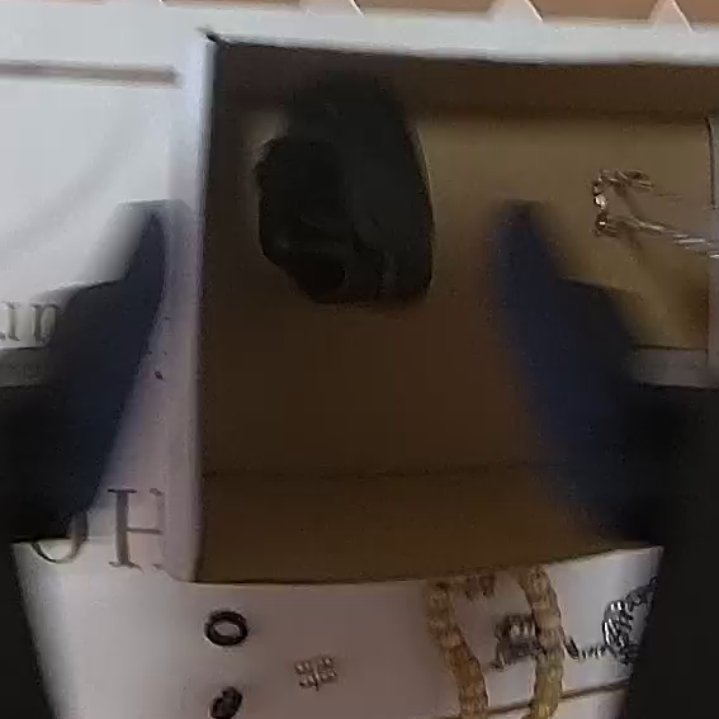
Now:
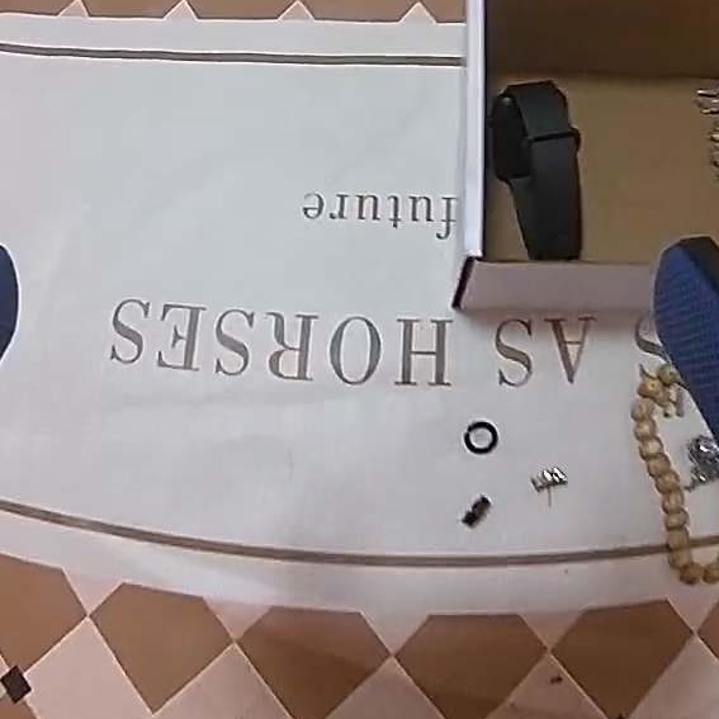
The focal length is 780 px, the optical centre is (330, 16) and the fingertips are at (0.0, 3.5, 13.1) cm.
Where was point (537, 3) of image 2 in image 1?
[302, 78]
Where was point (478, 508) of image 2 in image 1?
[228, 699]
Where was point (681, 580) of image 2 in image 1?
out of view
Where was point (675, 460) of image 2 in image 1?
[475, 643]
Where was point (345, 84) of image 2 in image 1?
[9, 109]
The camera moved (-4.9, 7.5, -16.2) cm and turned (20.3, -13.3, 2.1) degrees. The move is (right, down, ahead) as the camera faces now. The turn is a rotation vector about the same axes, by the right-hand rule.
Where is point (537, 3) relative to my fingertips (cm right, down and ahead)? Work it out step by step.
Same point in image 1: (302, 78)
Lens distortion: small
With the camera's turn undone = (302, 78) rotated by (-20.3, 13.3, -2.1) degrees = (502, 381)
Shift in y = 381 - 3 = 378 px
Pixels from centre = 381 - 16 = 365 px
Depth = (focal length × move down - pixels from centre × move ahead) / shift = (780 × 7.5 - 365 × (-16.2)) / 378 = (5850 - (-5913)) / 378 = 11763 / 378 = 31.1 cm
Right of the camera ≈ 8.5 cm
Down from the camera ≈ -0.6 cm
From the fingertips = (right, down, depth) - fingertips = (8.5, -0.6, 31.1) - (0.0, 3.5, 13.1) = (8.5, -4.1, 18.0) cm
Between the fingers? no
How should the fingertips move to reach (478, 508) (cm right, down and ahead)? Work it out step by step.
Same point in image 1: (228, 699)
Lens distortion: too large to triangulate
Estimated depth ≈ 25.2 cm
Right of the camera ≈ 5.7 cm
Down from the camera ≈ 18.9 cm
From the fingertips = (right, down, depth) - fingertips = (5.7, 18.9, 25.2) - (0.0, 3.5, 13.1) = (5.7, 15.4, 12.1) cm
Between the fingers? no
